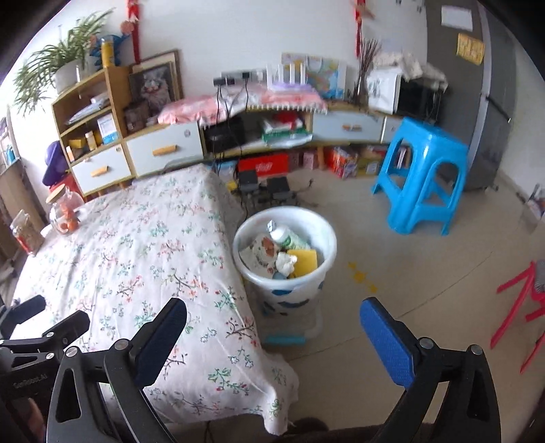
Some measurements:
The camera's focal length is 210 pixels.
Query: the depth at point (434, 172)?
Result: 24.9 inches
Query: Find a white trash bucket. Give the pixel, then the depth in inches. If something is missing from the image, reply 'N/A'.
Result: (325, 235), 15.7 inches
Query: I'm trying to tell which is farther from the camera, the blue plastic stool or point (260, 310). If something is missing from the image, reply 'N/A'.
Result: The blue plastic stool
